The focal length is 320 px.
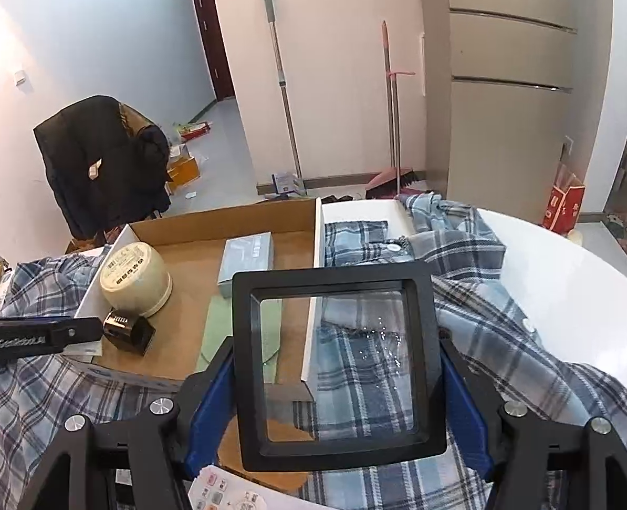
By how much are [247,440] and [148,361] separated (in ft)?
0.691

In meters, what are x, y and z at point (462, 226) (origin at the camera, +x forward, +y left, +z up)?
(0.274, -0.136, 0.026)

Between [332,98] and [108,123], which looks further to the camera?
[332,98]

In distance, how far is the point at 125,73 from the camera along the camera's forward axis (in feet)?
6.978

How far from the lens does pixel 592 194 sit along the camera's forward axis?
3.818 ft

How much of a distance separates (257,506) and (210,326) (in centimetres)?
15.6

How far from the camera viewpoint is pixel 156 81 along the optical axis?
2.600 m

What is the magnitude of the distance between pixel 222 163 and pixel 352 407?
7.764 ft

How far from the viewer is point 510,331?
0.566 ft

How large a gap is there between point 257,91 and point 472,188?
111.4 cm

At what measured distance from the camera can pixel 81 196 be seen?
1.232 m

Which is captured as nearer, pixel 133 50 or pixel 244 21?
pixel 244 21

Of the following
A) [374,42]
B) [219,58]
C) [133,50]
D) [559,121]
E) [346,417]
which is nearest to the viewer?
[346,417]

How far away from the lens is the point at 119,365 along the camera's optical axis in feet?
0.837

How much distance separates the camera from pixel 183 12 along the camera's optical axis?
2.843m

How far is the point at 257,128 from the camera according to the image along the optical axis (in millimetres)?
1589

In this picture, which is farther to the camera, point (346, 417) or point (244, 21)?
point (244, 21)

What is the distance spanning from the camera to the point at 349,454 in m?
0.086

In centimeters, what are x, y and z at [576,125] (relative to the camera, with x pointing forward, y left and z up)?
(107.8, -125.5, 63.9)

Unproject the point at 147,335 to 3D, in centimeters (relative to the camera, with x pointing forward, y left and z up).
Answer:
(26.6, 15.6, -7.3)

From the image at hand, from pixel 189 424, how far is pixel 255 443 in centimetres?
3.2

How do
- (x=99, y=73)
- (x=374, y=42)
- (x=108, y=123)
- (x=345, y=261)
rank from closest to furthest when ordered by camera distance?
1. (x=345, y=261)
2. (x=108, y=123)
3. (x=374, y=42)
4. (x=99, y=73)

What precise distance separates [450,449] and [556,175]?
143.9 cm
